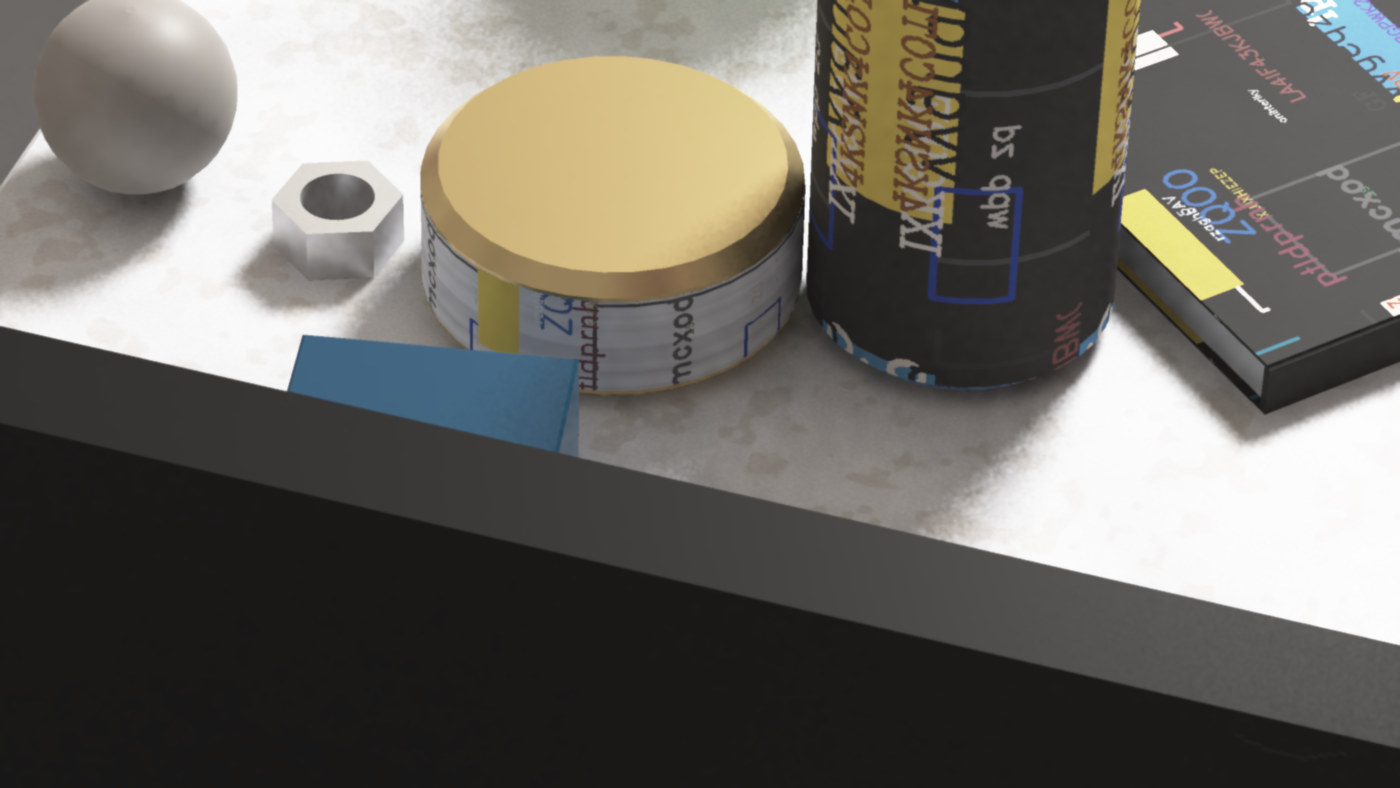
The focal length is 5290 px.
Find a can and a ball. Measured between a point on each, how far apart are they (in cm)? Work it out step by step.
Can: at (614, 222), depth: about 114.7 cm
Ball: at (135, 94), depth: about 117.6 cm
Offset in the image plane: about 11.1 cm
Depth offset = 117.6 - 114.7 = 2.9 cm
Straight-line distance = sqrt(offset in the image plane^2 + depth offset^2) = sqrt(11.1^2 + 2.9^2) = 11.5 cm
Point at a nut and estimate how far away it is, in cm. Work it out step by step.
Position in the image: (338, 220)
Opposite edges: (272, 222), (403, 217)
Span in pixels = sqrt((403 - 272)^2 + (222 - 217)^2) = 131 px
True span: about 2.9 cm
Depth = focal length * true span / span in pixels = 5290 * 2.9 / 131 = 117.1 cm
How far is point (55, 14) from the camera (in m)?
2.835
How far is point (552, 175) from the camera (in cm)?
115.9
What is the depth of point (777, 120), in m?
1.180
